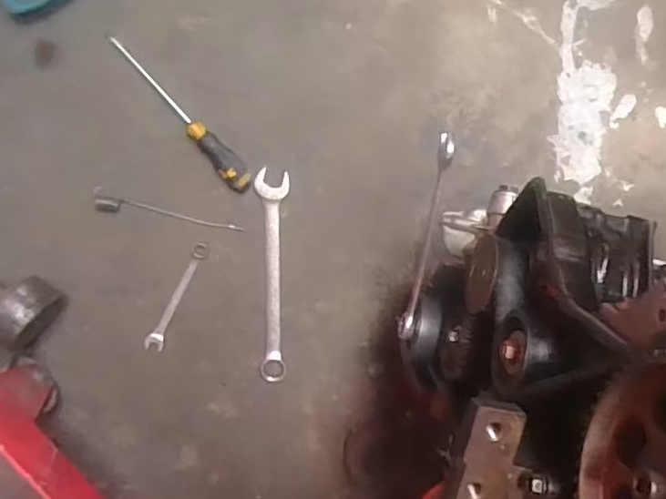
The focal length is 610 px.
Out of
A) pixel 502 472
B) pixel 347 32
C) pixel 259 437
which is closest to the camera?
pixel 502 472

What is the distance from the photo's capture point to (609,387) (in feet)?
0.975

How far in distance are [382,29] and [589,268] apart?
1.530 feet

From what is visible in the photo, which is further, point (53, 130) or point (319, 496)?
point (319, 496)

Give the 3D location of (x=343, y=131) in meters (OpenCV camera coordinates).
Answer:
(0.013, -0.153, 0.791)

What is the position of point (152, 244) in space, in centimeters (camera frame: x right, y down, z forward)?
(-23.8, -0.7, 80.5)

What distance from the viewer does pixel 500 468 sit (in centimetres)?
34.5

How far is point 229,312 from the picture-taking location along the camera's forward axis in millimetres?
829

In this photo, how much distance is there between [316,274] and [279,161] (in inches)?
6.20

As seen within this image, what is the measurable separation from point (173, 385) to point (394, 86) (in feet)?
1.653

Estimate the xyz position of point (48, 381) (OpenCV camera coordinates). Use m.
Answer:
(-0.377, 0.176, 0.810)

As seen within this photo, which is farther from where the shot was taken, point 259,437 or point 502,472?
point 259,437

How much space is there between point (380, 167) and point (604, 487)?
55.4cm

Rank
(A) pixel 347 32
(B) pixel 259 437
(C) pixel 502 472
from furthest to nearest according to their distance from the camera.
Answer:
(B) pixel 259 437 → (A) pixel 347 32 → (C) pixel 502 472

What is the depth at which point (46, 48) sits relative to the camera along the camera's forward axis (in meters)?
0.770

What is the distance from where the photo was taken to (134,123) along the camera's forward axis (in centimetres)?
78.5

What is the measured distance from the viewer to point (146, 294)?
2.693 feet

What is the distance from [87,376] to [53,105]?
0.367 m

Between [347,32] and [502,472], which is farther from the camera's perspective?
[347,32]

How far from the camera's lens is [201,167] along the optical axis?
784mm

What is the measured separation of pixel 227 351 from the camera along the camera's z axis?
0.838 m

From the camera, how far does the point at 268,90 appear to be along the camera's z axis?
77.9 cm
